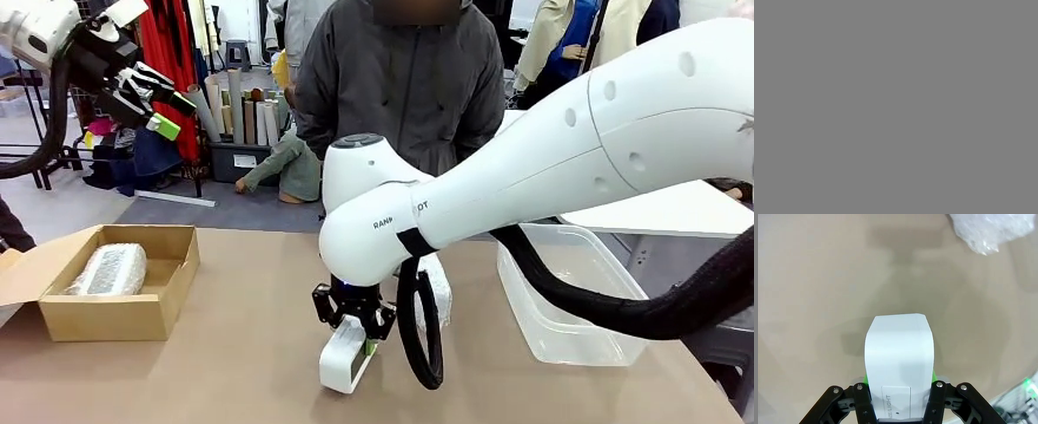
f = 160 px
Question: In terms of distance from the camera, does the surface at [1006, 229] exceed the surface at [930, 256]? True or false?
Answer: false

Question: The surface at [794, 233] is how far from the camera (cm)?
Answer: 13.4

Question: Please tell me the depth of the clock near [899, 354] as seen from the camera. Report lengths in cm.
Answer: 9.3

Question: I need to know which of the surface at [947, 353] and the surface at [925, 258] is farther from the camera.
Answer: surface at [947, 353]

